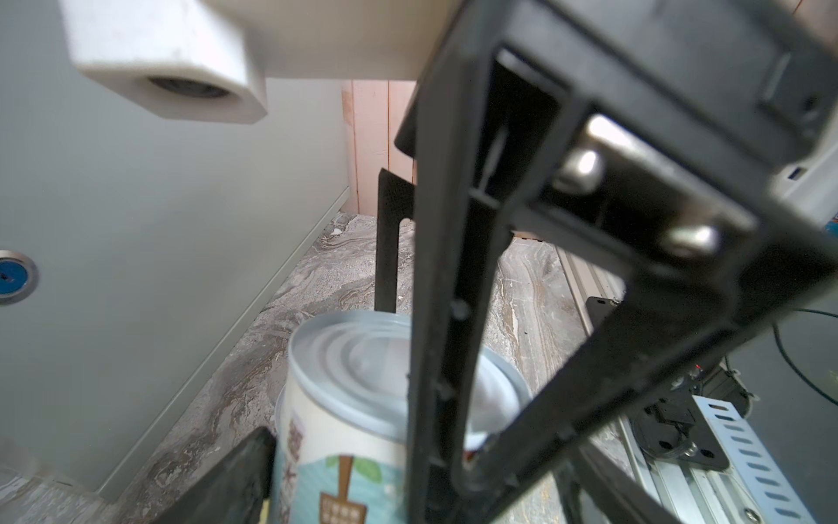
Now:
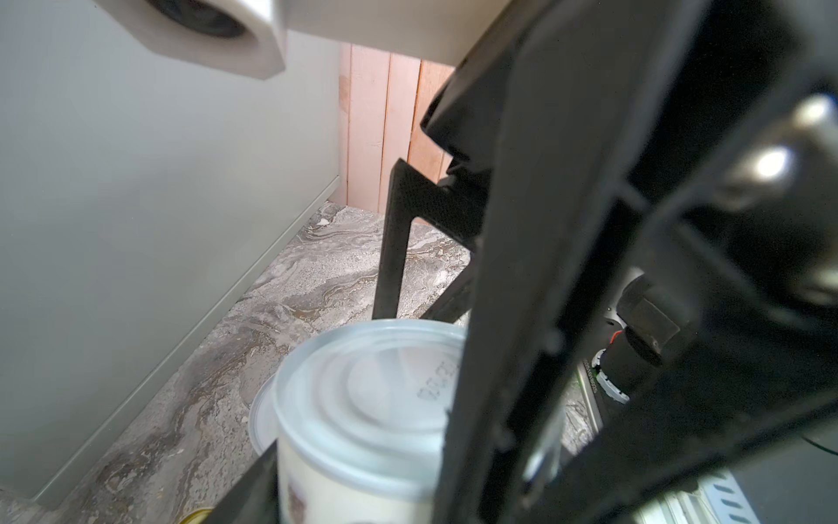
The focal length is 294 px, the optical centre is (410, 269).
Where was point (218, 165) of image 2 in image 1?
[235, 187]
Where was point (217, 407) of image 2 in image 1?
[247, 408]
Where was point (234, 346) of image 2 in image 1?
[260, 352]
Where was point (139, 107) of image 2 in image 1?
[163, 143]
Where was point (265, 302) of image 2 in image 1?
[286, 310]
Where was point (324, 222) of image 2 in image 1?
[337, 231]
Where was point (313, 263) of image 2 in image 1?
[328, 270]
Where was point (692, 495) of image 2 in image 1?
[722, 474]
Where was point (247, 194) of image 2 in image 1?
[263, 211]
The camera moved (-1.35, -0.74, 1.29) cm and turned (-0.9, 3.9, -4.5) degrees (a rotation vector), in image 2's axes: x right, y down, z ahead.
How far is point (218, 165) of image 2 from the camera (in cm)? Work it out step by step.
Same point in image 1: (235, 187)
Lens distortion: small
With the camera's turn undone = (235, 187) rotated by (0.9, -3.9, 4.5) degrees = (213, 163)
Parallax in x = 213 − 218 = -5 px, too small to triangulate
Estimated depth ≈ 27.6 cm
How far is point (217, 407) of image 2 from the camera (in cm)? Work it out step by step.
Same point in image 1: (247, 408)
Lens distortion: small, but non-square pixels can throw off triangulation
Estimated depth ≈ 26.1 cm
